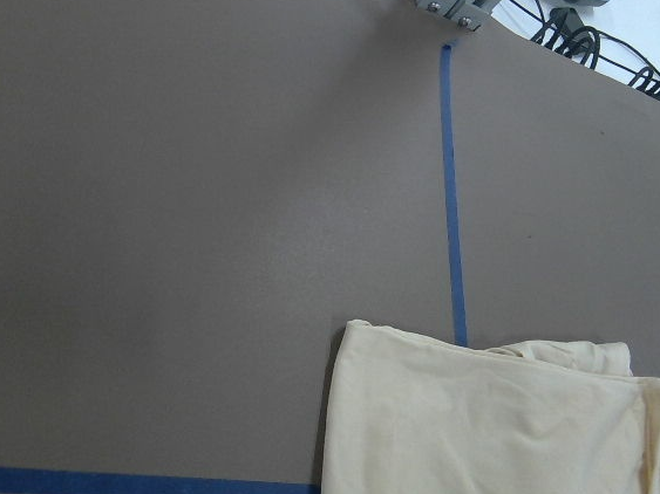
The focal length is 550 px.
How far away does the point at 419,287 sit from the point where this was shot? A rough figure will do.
0.35 metres.
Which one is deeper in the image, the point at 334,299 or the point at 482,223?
The point at 482,223.
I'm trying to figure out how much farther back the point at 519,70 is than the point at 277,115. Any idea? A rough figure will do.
0.14 metres.
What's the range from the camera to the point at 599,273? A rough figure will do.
0.44 metres.
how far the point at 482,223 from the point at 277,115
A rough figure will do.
0.17 metres.
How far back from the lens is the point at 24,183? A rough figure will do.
0.27 metres.
